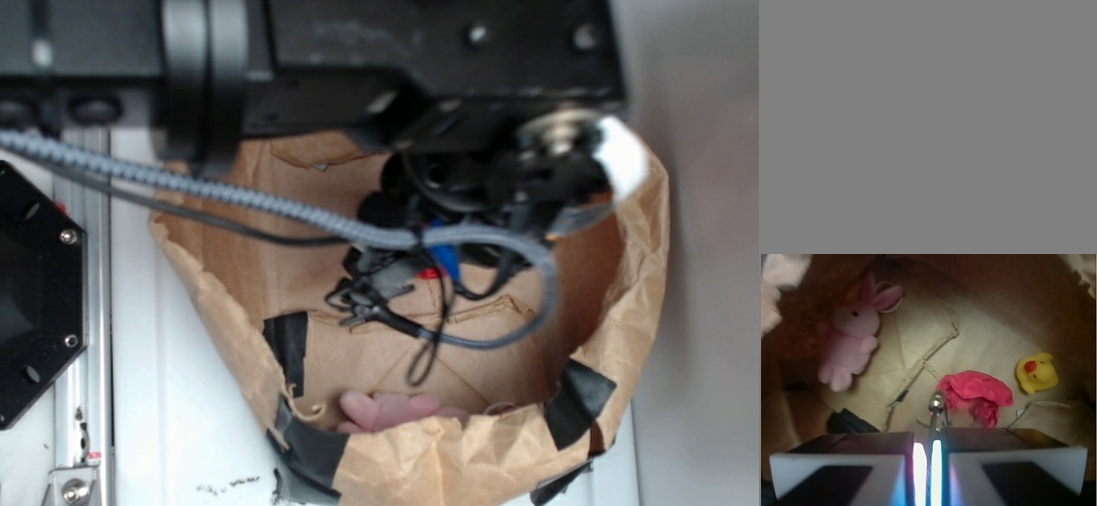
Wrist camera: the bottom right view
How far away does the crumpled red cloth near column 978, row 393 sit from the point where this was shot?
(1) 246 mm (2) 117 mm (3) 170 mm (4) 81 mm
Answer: (2) 117 mm
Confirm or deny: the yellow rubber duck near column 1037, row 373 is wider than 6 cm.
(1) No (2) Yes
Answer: (1) No
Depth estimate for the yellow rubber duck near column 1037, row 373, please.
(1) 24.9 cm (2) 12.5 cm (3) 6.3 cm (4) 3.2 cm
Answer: (2) 12.5 cm
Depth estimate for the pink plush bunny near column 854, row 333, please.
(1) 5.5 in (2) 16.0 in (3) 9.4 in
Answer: (1) 5.5 in
